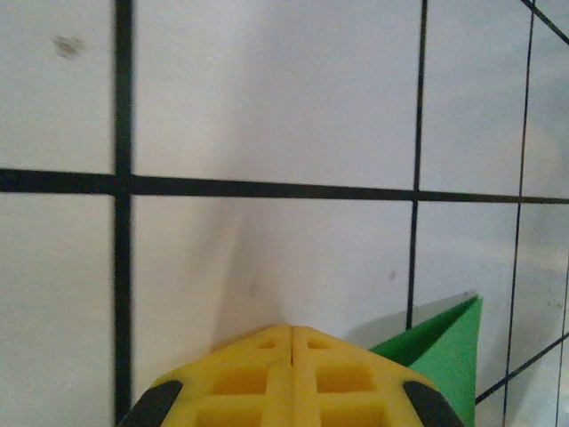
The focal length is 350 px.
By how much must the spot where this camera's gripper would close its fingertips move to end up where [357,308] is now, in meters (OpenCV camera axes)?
(0.023, -0.005, 0.019)

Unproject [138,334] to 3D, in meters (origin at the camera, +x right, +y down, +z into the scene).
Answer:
(-0.030, 0.024, 0.071)

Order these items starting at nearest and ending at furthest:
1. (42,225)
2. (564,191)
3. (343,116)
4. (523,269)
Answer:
1. (42,225)
2. (343,116)
3. (523,269)
4. (564,191)

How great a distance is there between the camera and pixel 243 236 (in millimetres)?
85

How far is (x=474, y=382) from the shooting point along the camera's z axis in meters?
0.17

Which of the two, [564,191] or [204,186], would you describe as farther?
[564,191]

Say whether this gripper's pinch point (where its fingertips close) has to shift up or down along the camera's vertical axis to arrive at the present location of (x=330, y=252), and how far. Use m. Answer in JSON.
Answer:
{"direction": "up", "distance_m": 0.023}

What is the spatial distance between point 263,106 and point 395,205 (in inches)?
2.36

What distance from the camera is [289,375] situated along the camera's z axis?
0.217 feet

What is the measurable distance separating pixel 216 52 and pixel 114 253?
48mm

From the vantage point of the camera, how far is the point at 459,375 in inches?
6.12

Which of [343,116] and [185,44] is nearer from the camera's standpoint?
[185,44]

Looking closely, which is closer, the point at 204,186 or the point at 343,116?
the point at 204,186

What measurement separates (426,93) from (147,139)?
103mm

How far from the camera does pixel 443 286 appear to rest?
145 millimetres

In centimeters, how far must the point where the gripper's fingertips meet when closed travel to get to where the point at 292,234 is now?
2.9

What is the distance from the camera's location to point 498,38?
161 mm

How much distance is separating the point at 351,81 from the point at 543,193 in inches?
6.94

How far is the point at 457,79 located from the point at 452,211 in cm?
5.3

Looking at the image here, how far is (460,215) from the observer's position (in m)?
0.15

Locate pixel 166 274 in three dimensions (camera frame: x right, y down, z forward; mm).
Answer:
(-25, 12, 74)

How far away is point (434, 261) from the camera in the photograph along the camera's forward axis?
139mm

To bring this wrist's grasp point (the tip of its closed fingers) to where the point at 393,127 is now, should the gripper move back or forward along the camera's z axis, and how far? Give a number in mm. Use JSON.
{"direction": "forward", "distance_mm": 24}

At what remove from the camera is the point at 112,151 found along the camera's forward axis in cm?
6.6

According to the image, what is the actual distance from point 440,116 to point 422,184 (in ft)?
0.09

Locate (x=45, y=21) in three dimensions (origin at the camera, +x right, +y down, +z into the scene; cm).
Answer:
(-4.0, -3.3, 5.9)

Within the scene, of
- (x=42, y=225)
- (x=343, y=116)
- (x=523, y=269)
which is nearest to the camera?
(x=42, y=225)
